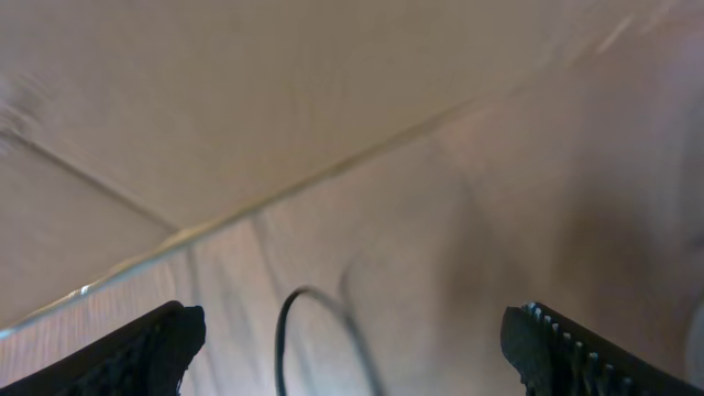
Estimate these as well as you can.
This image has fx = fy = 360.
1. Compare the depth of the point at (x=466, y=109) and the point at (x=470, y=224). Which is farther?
the point at (x=466, y=109)
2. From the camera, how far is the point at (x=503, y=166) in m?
approximately 0.322 m
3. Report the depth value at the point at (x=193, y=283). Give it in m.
approximately 0.320 m
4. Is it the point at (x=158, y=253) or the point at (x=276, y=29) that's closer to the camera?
the point at (x=276, y=29)
